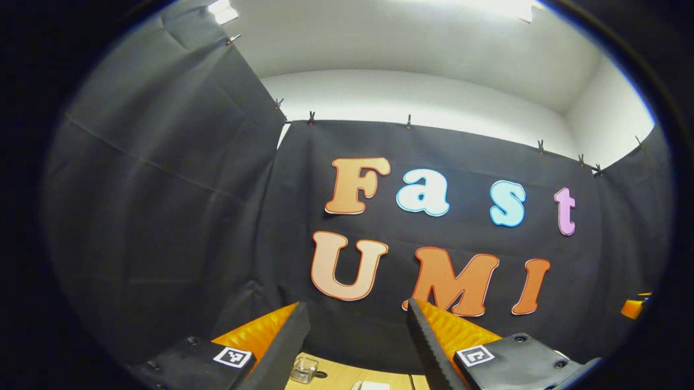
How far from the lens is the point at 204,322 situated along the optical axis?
527 millimetres

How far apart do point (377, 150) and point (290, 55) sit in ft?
8.677

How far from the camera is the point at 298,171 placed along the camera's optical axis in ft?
3.680

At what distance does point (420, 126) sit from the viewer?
110.1 cm

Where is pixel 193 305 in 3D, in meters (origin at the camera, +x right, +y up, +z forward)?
(-0.567, -0.441, 0.509)

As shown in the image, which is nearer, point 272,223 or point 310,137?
point 272,223

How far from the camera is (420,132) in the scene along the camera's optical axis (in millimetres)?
1075

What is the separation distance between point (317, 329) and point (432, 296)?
533 mm

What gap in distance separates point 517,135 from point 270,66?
12.023ft

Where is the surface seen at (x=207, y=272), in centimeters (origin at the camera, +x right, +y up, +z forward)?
(-53.6, -32.3, 62.1)

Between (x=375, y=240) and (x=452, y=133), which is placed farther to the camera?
(x=452, y=133)

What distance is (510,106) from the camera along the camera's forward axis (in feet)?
6.200

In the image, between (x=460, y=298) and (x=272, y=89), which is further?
(x=272, y=89)

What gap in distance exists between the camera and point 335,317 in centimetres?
76.0

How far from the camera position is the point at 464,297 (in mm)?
643

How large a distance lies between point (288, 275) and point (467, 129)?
53.74 inches

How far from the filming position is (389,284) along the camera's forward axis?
29.94 inches

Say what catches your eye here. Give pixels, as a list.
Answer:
- small glass jar [304,368]
